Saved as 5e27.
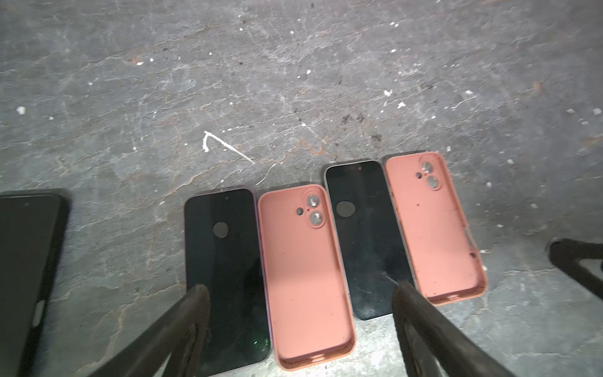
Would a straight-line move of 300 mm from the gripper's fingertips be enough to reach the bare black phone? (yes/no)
yes
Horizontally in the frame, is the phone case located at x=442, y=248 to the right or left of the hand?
right
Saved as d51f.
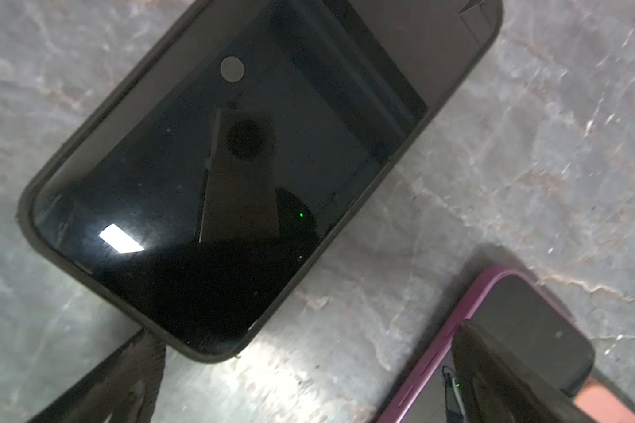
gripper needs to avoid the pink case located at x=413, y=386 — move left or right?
left
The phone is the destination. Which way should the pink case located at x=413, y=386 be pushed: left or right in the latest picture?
left
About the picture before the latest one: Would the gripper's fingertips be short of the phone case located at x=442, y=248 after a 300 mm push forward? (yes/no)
no
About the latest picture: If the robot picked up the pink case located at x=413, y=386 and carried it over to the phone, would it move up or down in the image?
up
